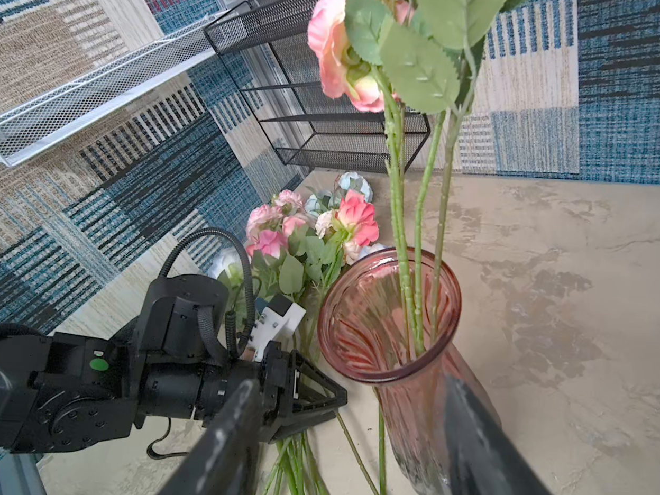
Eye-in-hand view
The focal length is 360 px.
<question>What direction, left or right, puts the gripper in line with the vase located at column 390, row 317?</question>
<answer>right</answer>
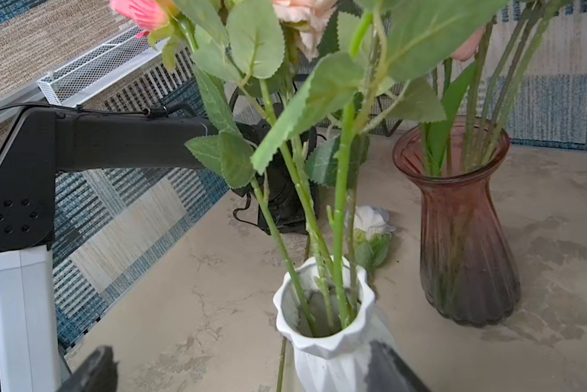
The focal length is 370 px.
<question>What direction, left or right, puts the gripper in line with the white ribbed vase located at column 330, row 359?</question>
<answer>right</answer>
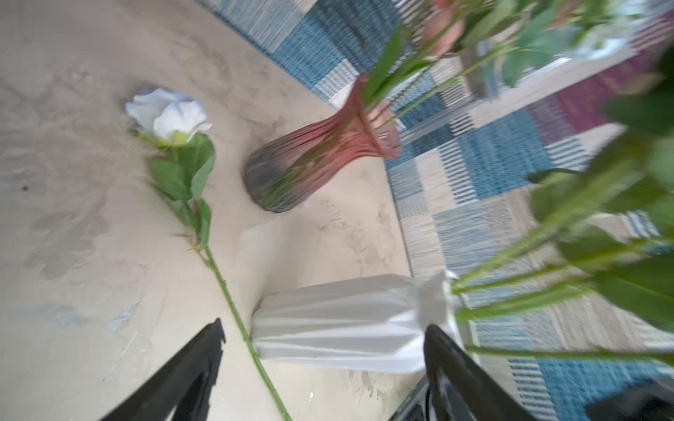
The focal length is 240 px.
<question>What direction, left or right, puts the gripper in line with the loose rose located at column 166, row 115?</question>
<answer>left</answer>
